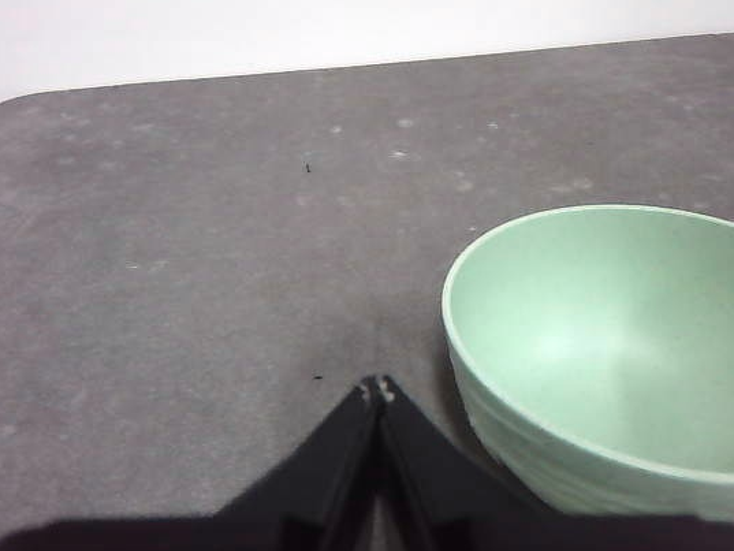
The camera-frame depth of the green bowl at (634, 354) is 290 millimeters.
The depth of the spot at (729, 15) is 774 millimeters.
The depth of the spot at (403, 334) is 335 millimeters.
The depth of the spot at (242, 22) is 722 millimeters.
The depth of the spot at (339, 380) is 310 millimeters.
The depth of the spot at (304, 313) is 356 millimeters.
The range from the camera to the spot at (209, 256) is 413 millimeters.
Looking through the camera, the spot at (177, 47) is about 731 millimeters away.
